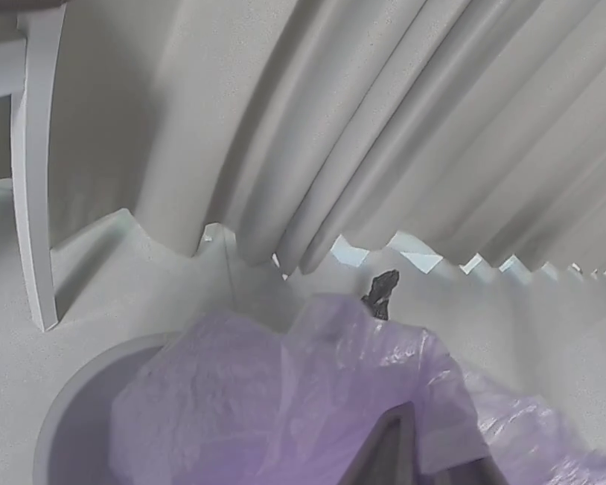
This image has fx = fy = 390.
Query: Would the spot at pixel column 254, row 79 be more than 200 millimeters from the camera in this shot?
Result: yes
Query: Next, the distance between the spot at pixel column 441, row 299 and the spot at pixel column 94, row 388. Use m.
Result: ~0.775 meters
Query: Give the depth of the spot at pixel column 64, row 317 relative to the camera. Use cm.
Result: ~51.4 centimeters
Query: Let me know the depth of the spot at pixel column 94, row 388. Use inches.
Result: ~10.8 inches
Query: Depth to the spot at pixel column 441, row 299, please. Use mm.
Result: ~879 millimeters
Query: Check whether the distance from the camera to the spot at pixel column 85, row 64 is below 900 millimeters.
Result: yes
